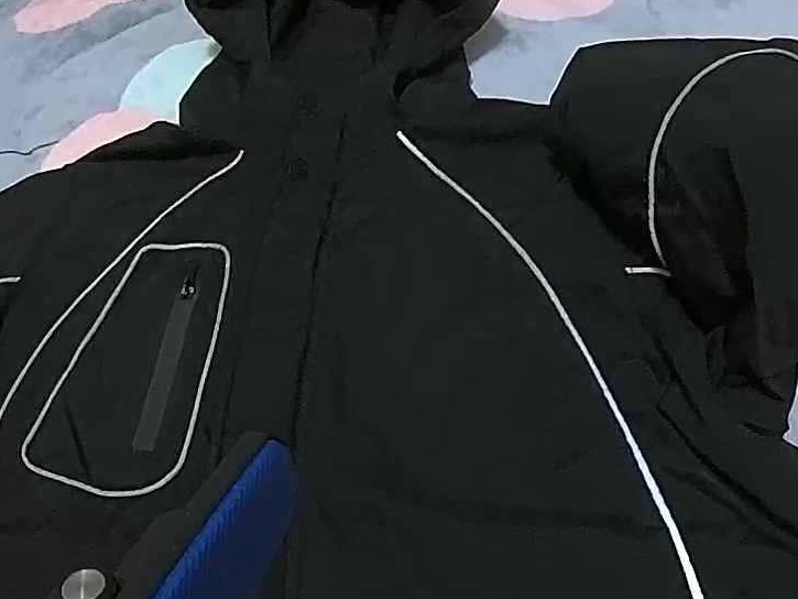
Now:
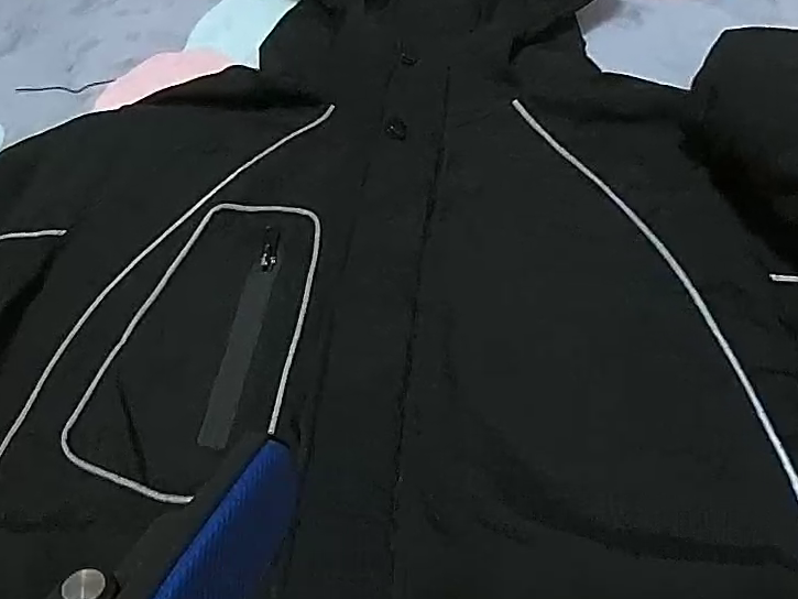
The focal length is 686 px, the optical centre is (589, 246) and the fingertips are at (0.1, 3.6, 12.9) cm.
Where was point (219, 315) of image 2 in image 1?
[148, 342]
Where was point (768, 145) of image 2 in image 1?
[606, 150]
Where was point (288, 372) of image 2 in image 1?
[203, 386]
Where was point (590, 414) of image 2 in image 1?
[457, 405]
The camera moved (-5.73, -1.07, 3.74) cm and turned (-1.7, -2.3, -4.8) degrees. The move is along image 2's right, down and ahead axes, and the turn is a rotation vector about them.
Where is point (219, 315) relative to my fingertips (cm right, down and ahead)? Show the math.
Match in image 1: (148, 342)
Lens distortion: too large to triangulate
Estimated depth ≈ 29.6 cm
Right of the camera ≈ -17.9 cm
Down from the camera ≈ 3.3 cm
From the fingertips = (right, down, depth) − fingertips = (-17.9, 3.3, 29.6) − (0.1, 3.6, 12.9) = (-18.0, -0.3, 16.7) cm
Between the fingers? no
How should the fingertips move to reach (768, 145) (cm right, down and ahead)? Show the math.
Match in image 1: (606, 150)
Lens distortion: small
Corrected for the turn = (606, 150) rotated by (1.7, 2.3, 4.8) degrees = (643, 132)
Parallax in x = 643 − 768 = -125 px
Pixels from centre = 643 − 589 = 54 px
Depth = (focal length × move right − pixels from centre × move ahead) ÷ parallax = (686 × (-5.73) − 54 × 3.74) ÷ (-125) = (-3930.78 − 201.96) ÷ (-125) = -4132.74 ÷ (-125) = 33.1 cm
Right of the camera ≈ 8.9 cm
Down from the camera ≈ -5.0 cm
From the fingertips = (right, down, depth) − fingertips = (8.9, -5.0, 33.1) − (0.1, 3.6, 12.9) = (8.8, -8.6, 20.2) cm
Between the fingers? no
